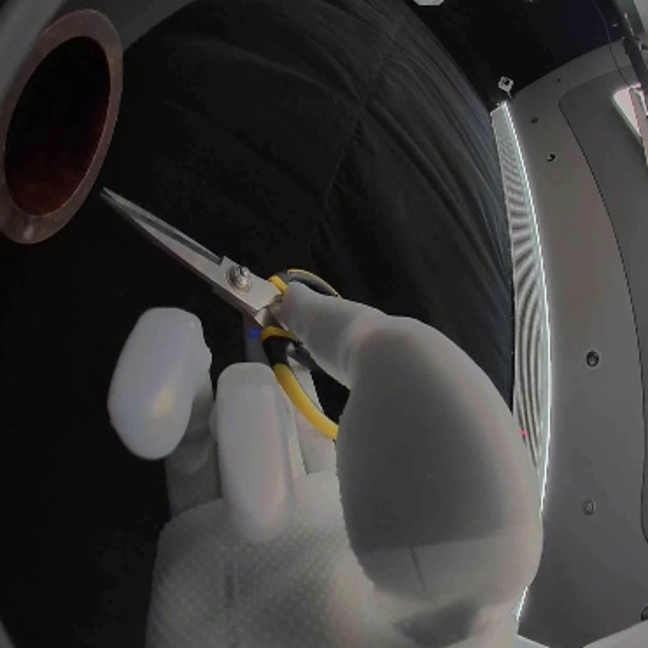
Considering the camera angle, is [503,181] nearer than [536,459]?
No

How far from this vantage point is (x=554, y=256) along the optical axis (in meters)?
1.037

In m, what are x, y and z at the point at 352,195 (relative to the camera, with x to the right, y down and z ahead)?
(0.080, -0.308, 0.668)

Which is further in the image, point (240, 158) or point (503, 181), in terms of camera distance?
point (503, 181)

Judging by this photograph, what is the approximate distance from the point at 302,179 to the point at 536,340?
141.6 cm

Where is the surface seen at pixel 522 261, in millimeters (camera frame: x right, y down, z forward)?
(1302, -380, 1212)

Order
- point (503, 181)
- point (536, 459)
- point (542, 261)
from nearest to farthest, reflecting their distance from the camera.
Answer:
point (536, 459) → point (542, 261) → point (503, 181)

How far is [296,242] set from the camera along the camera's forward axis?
563 millimetres

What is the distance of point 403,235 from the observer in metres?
0.759

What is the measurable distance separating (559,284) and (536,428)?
723 mm

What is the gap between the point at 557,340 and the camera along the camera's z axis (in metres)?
0.926

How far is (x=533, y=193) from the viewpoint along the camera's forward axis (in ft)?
4.077

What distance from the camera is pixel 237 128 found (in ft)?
1.706

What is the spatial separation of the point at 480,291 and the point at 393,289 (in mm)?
644

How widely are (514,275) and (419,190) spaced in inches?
38.47

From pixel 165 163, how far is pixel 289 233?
0.324m

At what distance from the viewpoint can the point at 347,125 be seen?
2.275 feet

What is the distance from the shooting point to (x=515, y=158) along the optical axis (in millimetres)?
1386

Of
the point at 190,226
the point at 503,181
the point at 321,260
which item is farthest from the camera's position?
the point at 503,181

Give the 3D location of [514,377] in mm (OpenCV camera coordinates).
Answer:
(1113, 223, 1086)

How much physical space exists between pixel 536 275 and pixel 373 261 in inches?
50.15

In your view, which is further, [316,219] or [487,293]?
[487,293]

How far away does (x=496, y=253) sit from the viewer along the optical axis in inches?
46.45
